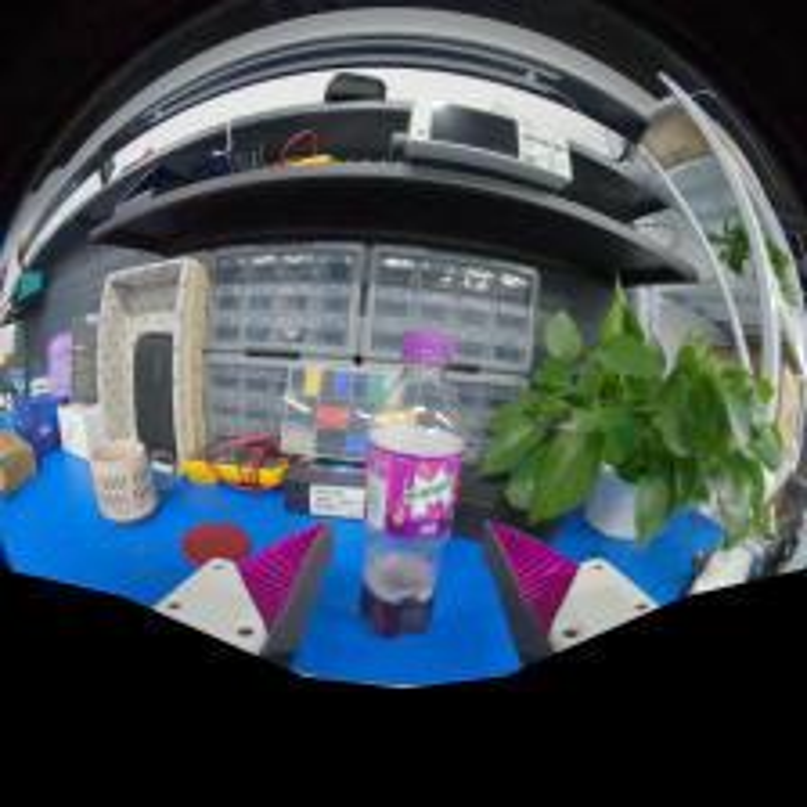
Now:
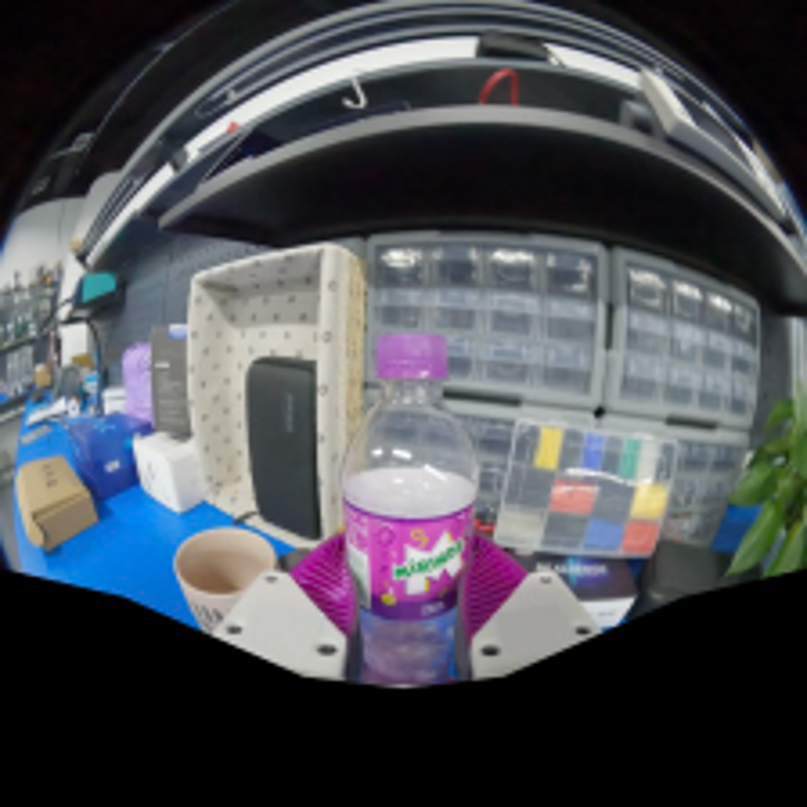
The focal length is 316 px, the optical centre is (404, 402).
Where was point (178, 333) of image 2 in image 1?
[92, 321]
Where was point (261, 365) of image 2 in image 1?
[142, 340]
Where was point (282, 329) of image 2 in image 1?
[157, 315]
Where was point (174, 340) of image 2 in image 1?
[89, 327]
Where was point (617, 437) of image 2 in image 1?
[363, 373]
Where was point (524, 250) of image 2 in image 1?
[306, 253]
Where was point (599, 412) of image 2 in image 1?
[358, 359]
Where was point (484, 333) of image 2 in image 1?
[277, 310]
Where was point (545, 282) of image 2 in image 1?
[319, 273]
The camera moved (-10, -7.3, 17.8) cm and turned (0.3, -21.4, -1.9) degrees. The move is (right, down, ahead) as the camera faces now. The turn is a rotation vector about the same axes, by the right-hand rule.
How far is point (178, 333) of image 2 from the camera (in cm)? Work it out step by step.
In image 1: (92, 321)
Lens distortion: too large to triangulate
Estimated depth: about 42.0 cm
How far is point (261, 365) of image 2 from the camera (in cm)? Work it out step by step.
In image 1: (142, 340)
Lens distortion: too large to triangulate
Estimated depth: about 31.6 cm
